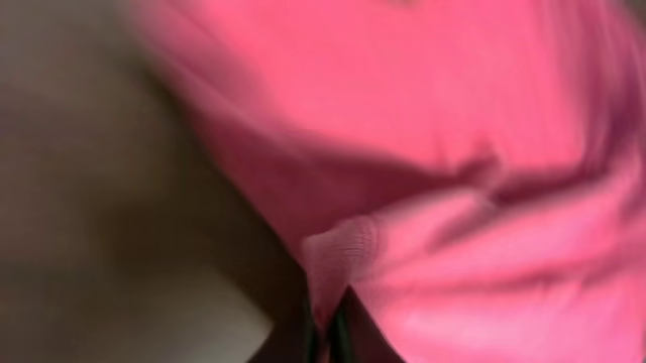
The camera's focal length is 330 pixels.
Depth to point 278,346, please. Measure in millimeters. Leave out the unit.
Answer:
59
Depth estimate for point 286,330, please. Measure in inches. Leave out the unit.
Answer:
2.6
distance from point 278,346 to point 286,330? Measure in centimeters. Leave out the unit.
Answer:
0.6
